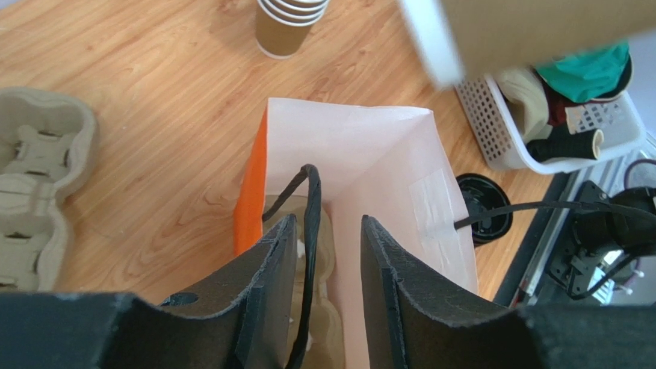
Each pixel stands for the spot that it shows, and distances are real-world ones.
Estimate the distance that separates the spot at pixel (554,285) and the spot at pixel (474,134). 0.253 m
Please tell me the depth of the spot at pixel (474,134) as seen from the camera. 0.618 m
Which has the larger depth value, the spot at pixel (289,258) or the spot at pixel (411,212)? the spot at pixel (411,212)
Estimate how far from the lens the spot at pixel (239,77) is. 0.523 m
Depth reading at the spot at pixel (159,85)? 0.486 m
